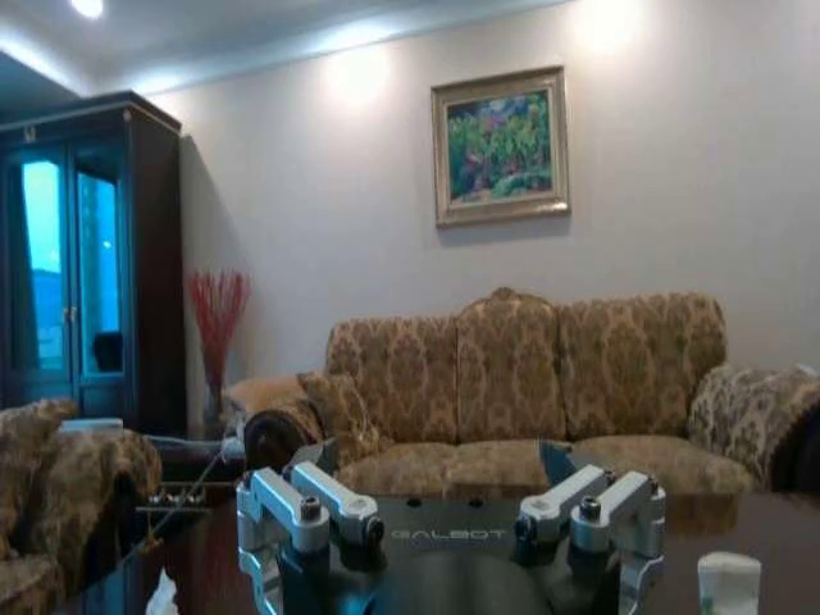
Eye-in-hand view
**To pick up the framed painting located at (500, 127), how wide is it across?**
About 0.76 meters

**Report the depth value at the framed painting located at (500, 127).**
About 2.46 meters

